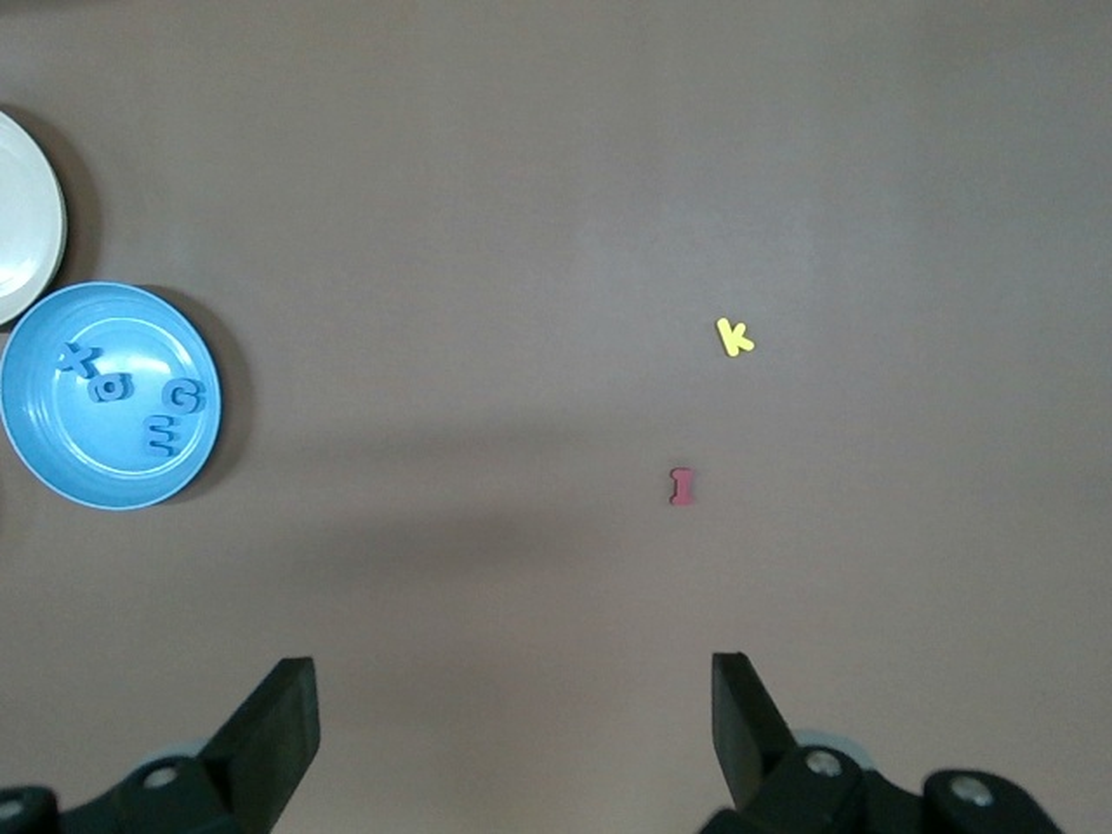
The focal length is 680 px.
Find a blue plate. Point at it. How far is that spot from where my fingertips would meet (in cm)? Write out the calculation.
Where the fingertips would meet: at (515, 665), depth ≈ 16.4 cm
Blue plate: at (110, 386), depth ≈ 59.1 cm
Forward = object depth - fingertip depth = 59.1 - 16.4 = 42.7 cm
Right of the fingertips ≈ -38.8 cm
Down from the fingertips ≈ -9.0 cm
Straight-line distance = √(forward² + right² + down²) = √(42.7² + (-38.8)² + (-9.0)²) = 58.4 cm
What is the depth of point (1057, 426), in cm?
56.2
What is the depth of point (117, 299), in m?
0.577
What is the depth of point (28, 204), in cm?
58.1
